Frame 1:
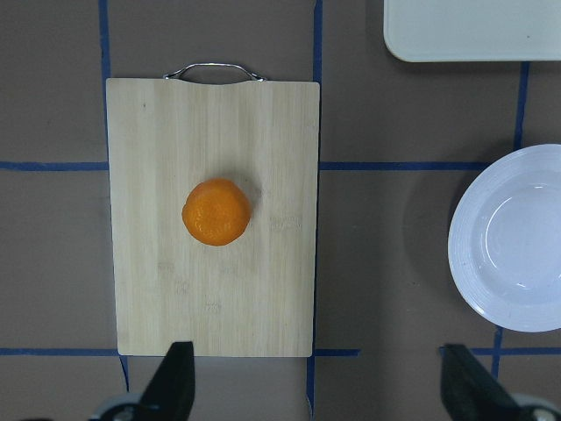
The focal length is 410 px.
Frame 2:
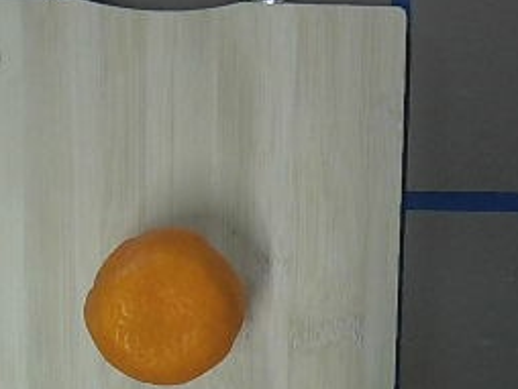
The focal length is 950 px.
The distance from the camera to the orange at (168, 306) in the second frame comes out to 16.5 inches.
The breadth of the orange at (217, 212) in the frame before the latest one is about 2.9 inches.
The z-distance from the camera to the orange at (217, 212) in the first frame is 16.5 inches.
